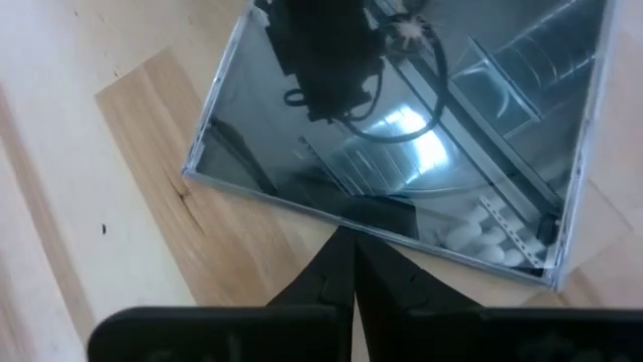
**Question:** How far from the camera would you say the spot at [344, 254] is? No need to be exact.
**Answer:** About 8 cm.

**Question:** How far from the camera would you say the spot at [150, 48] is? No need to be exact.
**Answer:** About 12 cm.

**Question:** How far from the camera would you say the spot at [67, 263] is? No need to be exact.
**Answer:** About 11 cm.

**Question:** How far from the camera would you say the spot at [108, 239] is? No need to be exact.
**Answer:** About 11 cm.

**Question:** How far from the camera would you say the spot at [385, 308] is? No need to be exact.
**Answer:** About 7 cm.

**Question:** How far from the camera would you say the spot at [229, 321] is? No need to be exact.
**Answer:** About 3 cm.

